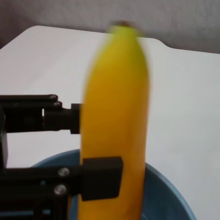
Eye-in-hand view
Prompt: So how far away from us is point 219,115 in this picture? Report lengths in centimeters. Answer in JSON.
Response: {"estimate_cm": 37.0}

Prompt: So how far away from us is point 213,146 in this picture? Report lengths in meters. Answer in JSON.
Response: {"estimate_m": 0.338}

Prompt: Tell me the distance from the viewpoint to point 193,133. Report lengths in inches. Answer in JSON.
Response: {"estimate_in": 14.3}

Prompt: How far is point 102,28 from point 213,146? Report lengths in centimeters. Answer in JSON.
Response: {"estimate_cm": 39.4}

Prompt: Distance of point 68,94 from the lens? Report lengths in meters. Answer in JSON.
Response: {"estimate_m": 0.504}

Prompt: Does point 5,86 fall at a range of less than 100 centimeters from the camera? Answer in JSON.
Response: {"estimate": true}

